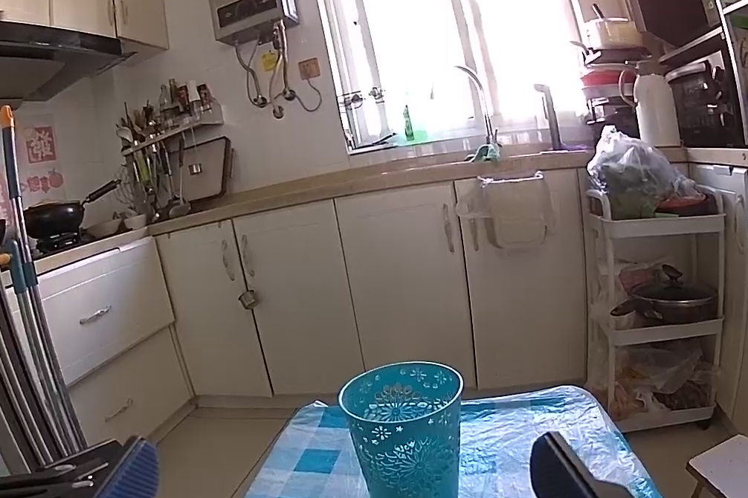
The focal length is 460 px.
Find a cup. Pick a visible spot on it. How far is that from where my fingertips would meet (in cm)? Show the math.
Where the fingertips would meet: pixel (348, 439), depth ≈ 12.9 cm
Cup: pixel (405, 447), depth ≈ 42.0 cm
Forward = object depth - fingertip depth = 42.0 - 12.9 = 29.1 cm
Right of the fingertips ≈ 5.7 cm
Down from the fingertips ≈ 9.1 cm
Straight-line distance = sqrt(forward^2 + right^2 + down^2) = sqrt(29.1^2 + 5.7^2 + 9.1^2) = 31.0 cm
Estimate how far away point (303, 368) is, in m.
1.606
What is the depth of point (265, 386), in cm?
167.8
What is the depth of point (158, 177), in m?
1.939
